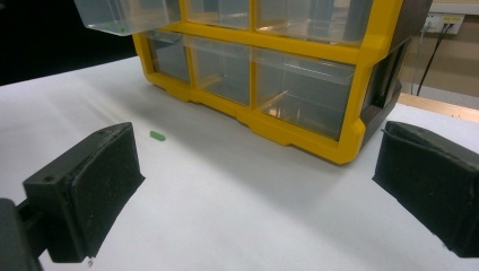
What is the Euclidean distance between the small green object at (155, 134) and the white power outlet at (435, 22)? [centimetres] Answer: 187.4
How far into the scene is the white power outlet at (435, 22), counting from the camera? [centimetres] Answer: 148.2
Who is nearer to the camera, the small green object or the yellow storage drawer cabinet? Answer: yellow storage drawer cabinet
